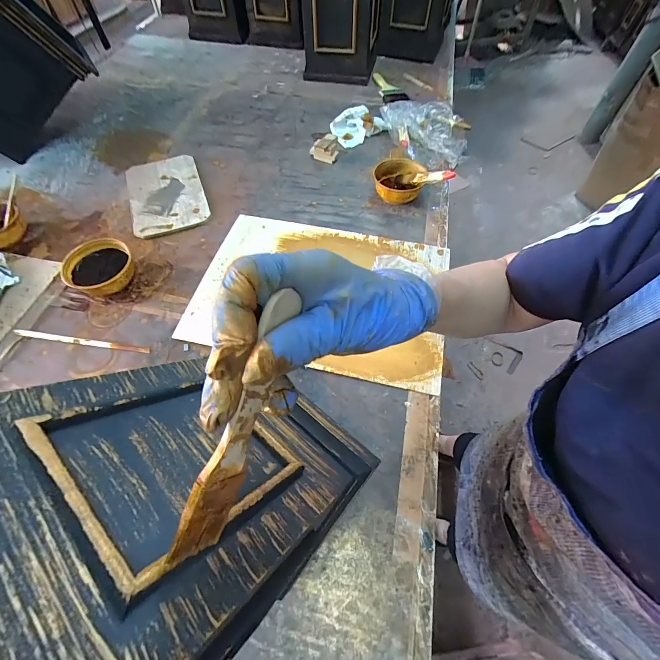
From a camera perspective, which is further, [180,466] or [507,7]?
[507,7]

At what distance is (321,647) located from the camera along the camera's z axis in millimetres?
350

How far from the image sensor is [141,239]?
66.9 cm

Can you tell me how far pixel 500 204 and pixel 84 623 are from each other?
1970 mm

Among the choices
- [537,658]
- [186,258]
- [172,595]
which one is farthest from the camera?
[537,658]

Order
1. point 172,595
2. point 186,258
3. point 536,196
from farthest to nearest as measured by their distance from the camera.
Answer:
point 536,196, point 186,258, point 172,595

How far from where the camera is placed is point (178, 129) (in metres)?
0.861

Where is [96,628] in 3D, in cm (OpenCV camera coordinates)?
(-9.8, 12.5, 13.8)

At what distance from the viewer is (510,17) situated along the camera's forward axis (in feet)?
5.814

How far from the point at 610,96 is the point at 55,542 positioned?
2.217m

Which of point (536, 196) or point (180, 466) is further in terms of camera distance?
point (536, 196)

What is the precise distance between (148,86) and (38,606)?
4.309 ft

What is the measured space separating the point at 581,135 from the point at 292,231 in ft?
5.916

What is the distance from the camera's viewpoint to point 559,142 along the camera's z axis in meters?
1.685

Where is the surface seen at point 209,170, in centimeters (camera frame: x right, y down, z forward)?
(-28.8, -38.0, 78.6)

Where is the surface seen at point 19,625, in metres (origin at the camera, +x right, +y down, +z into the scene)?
(-0.121, 0.115, 0.128)

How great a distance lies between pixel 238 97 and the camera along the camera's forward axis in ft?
3.125

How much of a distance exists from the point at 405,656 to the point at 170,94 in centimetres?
134.1

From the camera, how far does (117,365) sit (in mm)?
522

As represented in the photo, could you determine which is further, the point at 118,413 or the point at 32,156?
the point at 32,156

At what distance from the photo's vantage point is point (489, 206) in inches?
65.89

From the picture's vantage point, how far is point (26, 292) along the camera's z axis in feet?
1.966

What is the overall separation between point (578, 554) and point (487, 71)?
2.416 meters
